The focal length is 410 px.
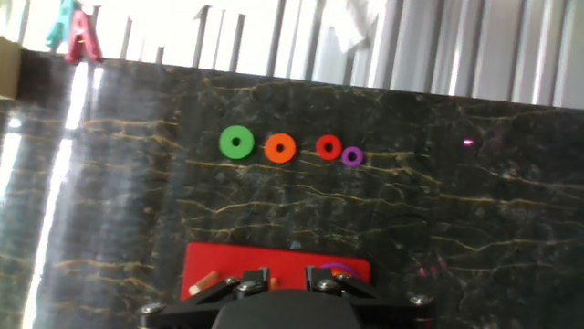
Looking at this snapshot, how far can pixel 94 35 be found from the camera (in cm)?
44.1

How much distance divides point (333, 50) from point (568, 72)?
22.8cm

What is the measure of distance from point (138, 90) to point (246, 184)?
0.151 metres

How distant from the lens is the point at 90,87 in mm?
437

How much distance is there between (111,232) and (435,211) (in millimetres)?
327

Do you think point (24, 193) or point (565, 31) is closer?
point (565, 31)

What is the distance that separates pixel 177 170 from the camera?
1.392 ft

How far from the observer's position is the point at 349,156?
41.1 cm

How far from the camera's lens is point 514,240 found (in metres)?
0.394

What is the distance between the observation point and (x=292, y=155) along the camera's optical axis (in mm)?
411

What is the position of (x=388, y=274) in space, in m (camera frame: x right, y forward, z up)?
(0.091, 0.401, -0.111)

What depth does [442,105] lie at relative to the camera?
408mm

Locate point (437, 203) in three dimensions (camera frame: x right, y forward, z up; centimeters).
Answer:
(13.9, 40.2, -4.1)

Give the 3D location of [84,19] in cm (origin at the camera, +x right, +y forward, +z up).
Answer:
(-22.0, 43.3, 14.7)

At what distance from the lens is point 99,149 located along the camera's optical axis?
1.418 ft

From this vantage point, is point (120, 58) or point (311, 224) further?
point (120, 58)

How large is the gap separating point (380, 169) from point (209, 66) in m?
0.206

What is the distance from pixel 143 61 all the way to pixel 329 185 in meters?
0.234

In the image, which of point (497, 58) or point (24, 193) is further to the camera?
point (24, 193)

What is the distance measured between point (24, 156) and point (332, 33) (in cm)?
34.9

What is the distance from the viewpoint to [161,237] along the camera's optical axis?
0.421 metres
